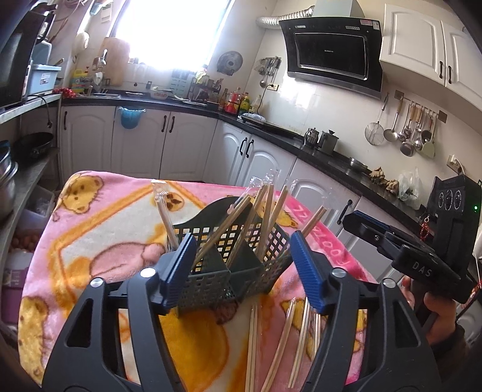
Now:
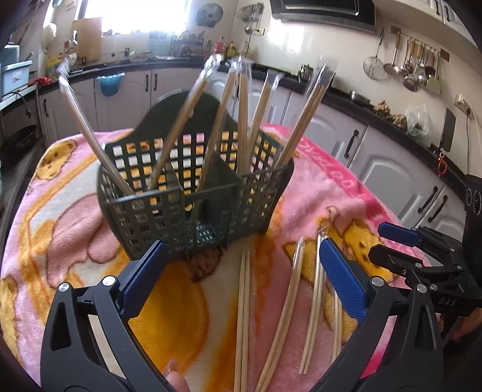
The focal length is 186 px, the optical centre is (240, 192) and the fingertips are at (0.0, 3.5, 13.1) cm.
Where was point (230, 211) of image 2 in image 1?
[250, 281]
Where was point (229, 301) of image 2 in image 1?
[242, 339]
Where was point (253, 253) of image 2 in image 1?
[259, 307]
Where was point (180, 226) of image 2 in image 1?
[217, 290]
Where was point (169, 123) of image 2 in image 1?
[217, 219]
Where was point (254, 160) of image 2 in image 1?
[267, 242]
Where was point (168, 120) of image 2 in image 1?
[217, 217]
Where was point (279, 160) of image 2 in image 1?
[287, 250]
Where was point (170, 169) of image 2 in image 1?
[215, 252]
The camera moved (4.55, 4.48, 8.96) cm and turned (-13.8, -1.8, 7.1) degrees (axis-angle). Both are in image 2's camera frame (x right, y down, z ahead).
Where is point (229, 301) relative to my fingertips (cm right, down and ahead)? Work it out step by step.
In image 1: (242, 339)
Lens distortion: too large to triangulate
Depth by eye ≈ 16.8 cm
Right of the camera ≈ -1.2 cm
Down from the camera ≈ 11.3 cm
From the fingertips = (right, down, depth) − fingertips = (-1.2, 11.3, 16.8) − (0.0, 3.5, 13.1) = (-1.2, 7.8, 3.7) cm
If I closed now, would that point be between the fingertips? no
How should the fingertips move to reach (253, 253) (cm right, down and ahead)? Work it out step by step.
In image 1: (259, 307)
Lens distortion: too large to triangulate
Depth by eye ≈ 22.0 cm
Right of the camera ≈ 1.6 cm
Down from the camera ≈ 7.6 cm
From the fingertips = (right, down, depth) − fingertips = (1.6, 7.6, 22.0) − (0.0, 3.5, 13.1) = (1.6, 4.1, 8.9) cm
If I closed now, would that point be between the fingertips? no
